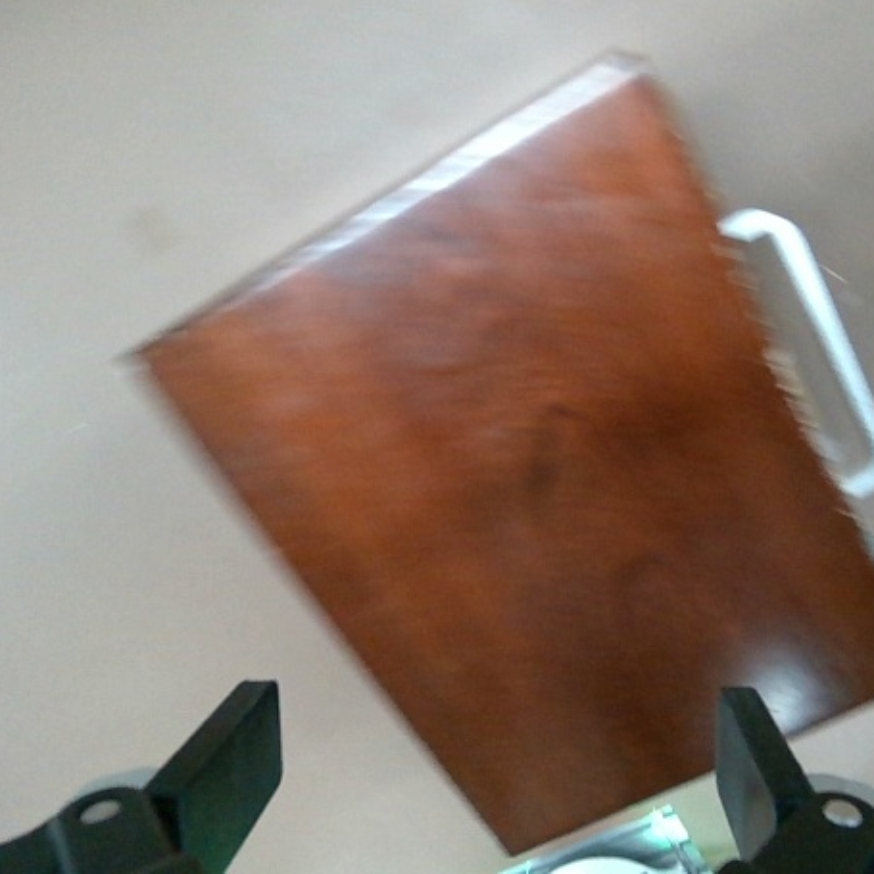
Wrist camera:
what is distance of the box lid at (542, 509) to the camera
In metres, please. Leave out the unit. 0.354
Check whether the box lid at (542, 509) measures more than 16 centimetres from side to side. Yes
